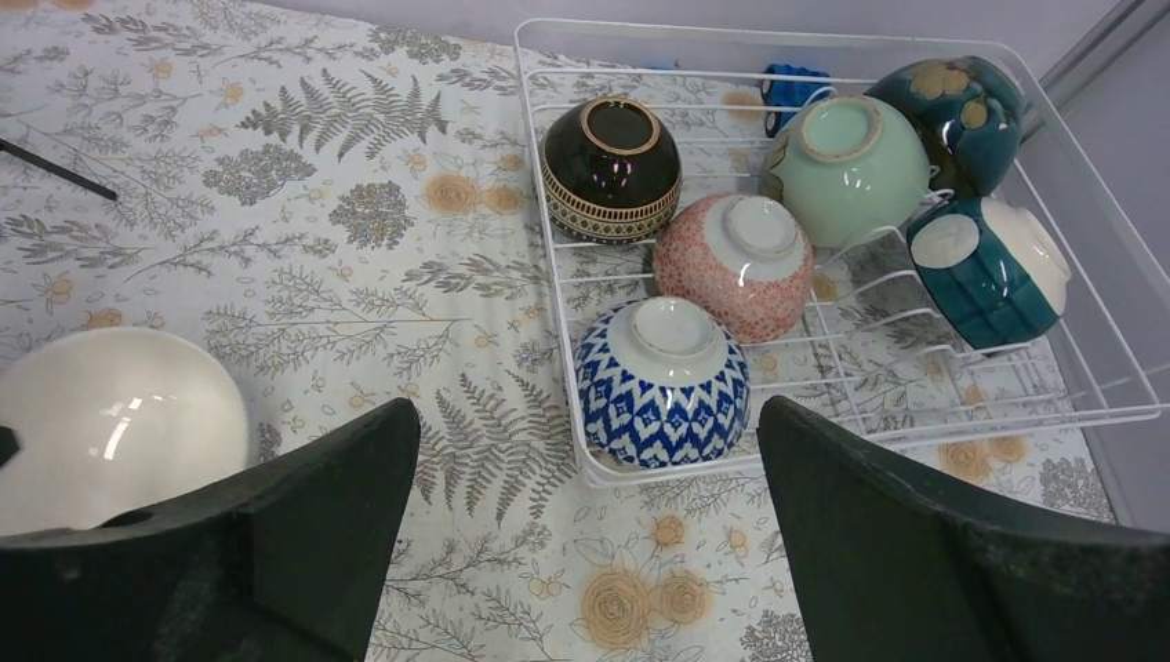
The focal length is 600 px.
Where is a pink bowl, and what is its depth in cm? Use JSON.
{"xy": [733, 251], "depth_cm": 38.1}
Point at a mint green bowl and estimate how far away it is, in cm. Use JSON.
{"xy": [846, 166], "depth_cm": 39.6}
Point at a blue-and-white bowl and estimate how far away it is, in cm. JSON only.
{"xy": [660, 355], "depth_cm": 32.0}
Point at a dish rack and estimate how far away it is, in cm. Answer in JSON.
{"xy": [875, 364], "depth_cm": 45.5}
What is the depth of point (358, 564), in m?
0.112
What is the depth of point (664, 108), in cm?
53.1
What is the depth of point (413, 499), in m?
0.353
